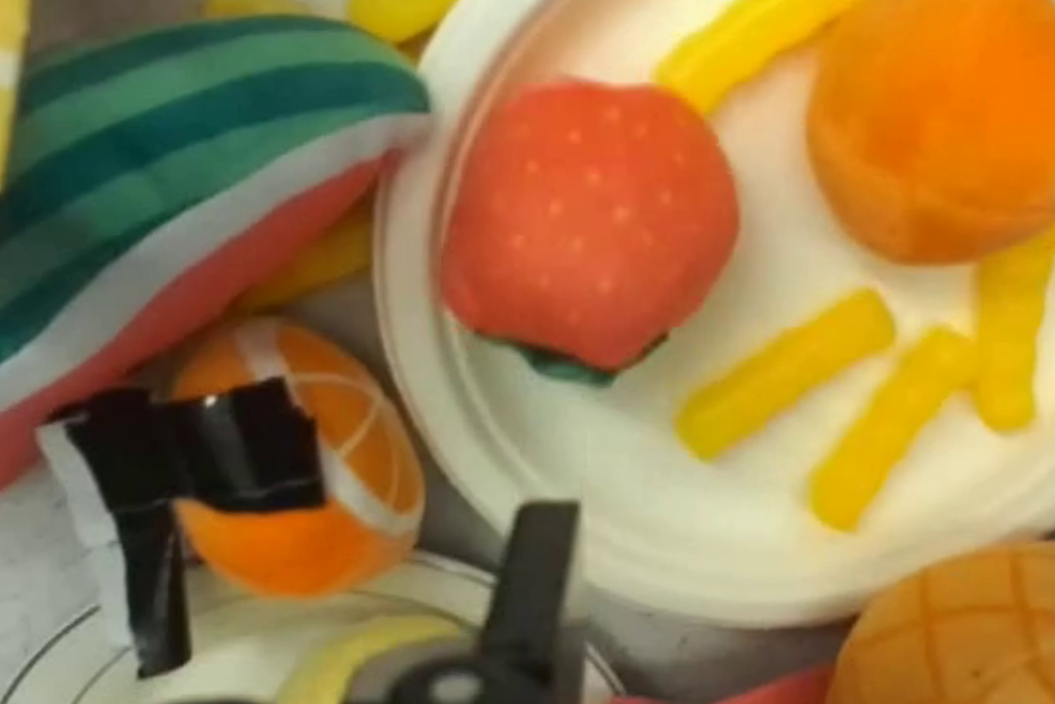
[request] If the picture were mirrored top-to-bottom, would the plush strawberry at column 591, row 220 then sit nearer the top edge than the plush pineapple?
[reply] no
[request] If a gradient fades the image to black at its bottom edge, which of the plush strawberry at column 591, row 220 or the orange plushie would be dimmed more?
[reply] the plush strawberry
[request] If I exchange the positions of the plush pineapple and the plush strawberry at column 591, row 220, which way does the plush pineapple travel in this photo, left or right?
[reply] left
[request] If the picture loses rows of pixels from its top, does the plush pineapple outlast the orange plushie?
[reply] yes
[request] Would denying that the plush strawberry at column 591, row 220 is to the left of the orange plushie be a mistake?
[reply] yes
